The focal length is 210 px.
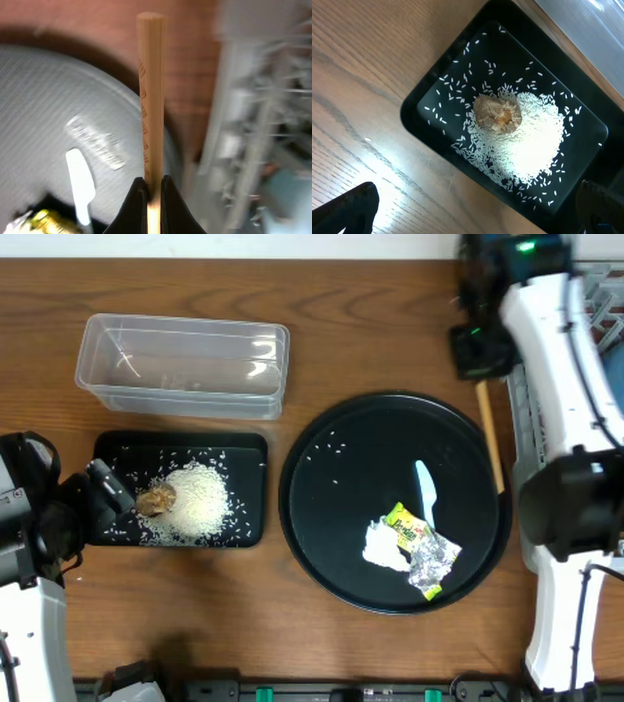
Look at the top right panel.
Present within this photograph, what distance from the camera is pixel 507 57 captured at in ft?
0.917

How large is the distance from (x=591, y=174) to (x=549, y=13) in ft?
0.790

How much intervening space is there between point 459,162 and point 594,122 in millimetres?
211

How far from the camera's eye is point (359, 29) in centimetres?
25.1

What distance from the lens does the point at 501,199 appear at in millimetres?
275

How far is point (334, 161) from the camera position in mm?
252

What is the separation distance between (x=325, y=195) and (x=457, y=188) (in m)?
0.155

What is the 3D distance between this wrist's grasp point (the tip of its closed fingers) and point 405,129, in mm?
165

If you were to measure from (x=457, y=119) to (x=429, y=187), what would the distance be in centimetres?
9.4

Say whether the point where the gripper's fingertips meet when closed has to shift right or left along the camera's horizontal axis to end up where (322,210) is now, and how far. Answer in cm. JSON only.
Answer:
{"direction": "left", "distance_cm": 5.0}

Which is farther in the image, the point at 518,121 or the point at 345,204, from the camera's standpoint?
the point at 518,121

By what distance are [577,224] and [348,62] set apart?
0.351 meters

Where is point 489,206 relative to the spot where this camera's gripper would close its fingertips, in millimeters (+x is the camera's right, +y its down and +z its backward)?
(26, 89, -191)

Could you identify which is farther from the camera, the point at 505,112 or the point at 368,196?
the point at 505,112

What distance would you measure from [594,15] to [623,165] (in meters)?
0.205

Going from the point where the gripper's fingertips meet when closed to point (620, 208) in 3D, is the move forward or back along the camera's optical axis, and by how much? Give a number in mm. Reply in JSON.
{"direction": "back", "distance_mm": 29}

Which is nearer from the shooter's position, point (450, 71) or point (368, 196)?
point (368, 196)

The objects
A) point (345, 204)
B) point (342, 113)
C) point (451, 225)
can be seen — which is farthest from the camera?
point (451, 225)

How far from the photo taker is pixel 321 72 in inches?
9.70

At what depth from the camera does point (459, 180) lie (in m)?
0.277

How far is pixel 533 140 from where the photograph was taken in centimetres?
28.9

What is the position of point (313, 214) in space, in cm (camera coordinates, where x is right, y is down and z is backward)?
(-4.8, 3.0, -6.6)

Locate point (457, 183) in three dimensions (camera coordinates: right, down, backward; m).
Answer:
(-0.014, 0.087, -0.277)

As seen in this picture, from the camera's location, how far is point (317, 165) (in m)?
0.249

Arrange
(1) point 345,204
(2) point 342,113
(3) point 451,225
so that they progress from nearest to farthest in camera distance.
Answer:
(1) point 345,204
(2) point 342,113
(3) point 451,225

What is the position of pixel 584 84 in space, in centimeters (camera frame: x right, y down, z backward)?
(15.9, -4.4, -27.9)

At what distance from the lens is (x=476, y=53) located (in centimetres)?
27.2
